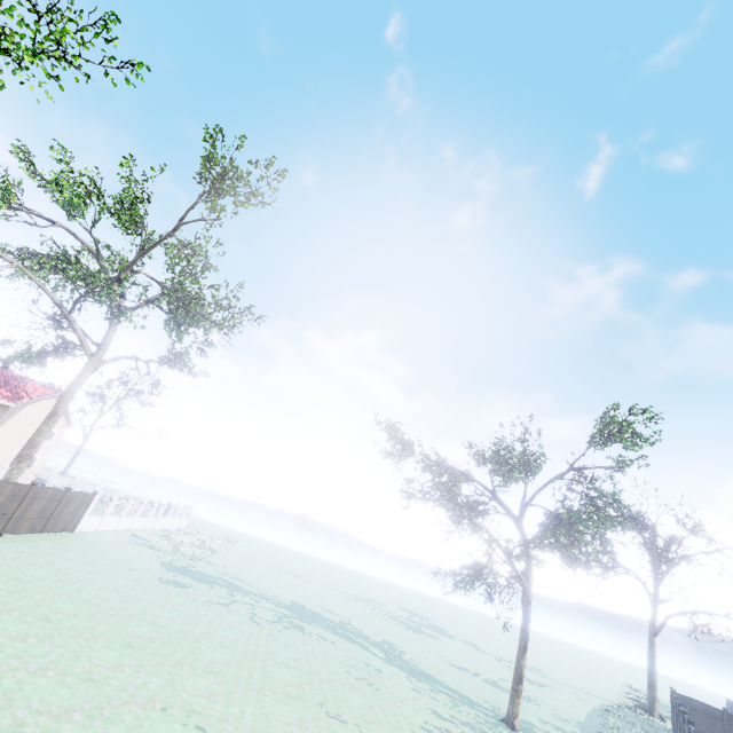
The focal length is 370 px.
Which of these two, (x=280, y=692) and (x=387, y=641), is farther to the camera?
(x=387, y=641)

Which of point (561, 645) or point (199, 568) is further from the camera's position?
point (561, 645)

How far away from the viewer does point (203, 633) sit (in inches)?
546

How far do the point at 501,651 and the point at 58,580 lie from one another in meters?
39.4

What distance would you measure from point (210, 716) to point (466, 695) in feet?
49.4

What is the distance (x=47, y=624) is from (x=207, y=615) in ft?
22.9

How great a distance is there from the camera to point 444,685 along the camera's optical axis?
61.0ft

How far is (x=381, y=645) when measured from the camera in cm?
2209

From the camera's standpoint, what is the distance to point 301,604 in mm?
25562

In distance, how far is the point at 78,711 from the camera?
7473 mm

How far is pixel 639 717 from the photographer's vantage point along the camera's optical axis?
26203 mm

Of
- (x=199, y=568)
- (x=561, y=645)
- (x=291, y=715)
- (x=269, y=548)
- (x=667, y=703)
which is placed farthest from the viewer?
(x=561, y=645)

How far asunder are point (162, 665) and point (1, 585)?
654 cm

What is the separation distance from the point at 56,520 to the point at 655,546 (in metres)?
42.7

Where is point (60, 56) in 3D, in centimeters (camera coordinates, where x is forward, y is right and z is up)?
(1498, -1253, 1267)

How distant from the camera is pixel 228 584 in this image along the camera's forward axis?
77.5ft

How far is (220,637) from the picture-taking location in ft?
46.3

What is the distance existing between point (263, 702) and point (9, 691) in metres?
5.99

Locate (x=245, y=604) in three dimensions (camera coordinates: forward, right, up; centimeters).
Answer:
(2025, -668, -1313)

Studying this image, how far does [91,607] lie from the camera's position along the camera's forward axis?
12.8m

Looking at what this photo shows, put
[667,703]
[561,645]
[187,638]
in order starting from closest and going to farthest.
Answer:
[187,638] < [667,703] < [561,645]

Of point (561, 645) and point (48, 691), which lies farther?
point (561, 645)

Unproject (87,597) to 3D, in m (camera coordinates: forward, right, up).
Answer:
(13.60, -10.35, -8.56)
